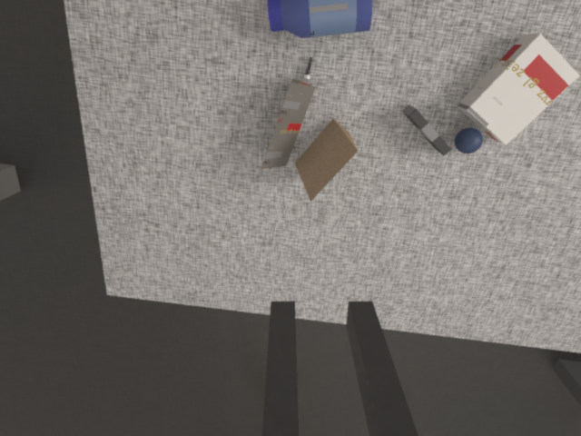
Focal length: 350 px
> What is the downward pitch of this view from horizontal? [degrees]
64
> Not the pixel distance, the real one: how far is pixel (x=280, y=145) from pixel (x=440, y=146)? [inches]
7.4
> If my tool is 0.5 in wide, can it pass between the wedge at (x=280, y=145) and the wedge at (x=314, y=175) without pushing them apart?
No
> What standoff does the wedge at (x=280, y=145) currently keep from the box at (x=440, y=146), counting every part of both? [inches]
4.2
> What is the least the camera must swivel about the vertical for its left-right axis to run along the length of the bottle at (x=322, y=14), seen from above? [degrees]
5
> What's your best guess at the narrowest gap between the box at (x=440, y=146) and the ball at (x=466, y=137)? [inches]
0.4
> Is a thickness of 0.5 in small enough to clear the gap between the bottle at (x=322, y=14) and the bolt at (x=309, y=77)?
Yes
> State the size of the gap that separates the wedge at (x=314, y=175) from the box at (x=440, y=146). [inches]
2.6
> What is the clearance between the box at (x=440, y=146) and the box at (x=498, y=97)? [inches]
1.5
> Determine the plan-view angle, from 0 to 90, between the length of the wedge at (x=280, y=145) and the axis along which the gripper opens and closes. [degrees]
70
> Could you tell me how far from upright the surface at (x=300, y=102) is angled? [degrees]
31
